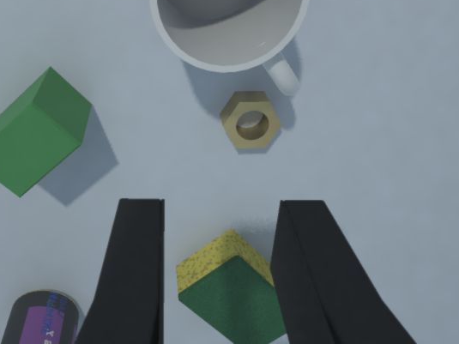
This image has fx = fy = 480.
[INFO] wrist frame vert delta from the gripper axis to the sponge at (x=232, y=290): 7 inches down
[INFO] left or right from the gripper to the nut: right
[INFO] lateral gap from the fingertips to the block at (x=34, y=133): 3 inches left
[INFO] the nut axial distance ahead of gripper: 7 inches
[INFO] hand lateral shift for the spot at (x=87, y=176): 3 inches left
